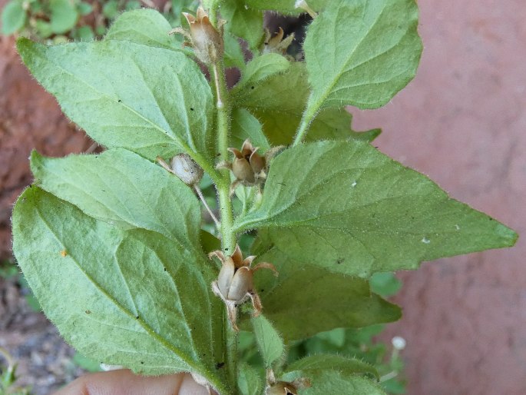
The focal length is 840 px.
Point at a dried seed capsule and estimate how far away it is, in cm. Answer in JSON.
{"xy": [237, 282], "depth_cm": 15.1}
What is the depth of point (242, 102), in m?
0.172
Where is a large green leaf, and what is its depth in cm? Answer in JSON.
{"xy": [364, 212], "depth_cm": 15.3}
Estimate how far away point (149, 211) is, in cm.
16.7
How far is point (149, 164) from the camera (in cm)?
16.4
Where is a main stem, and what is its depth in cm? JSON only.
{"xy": [226, 209], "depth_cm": 16.5}
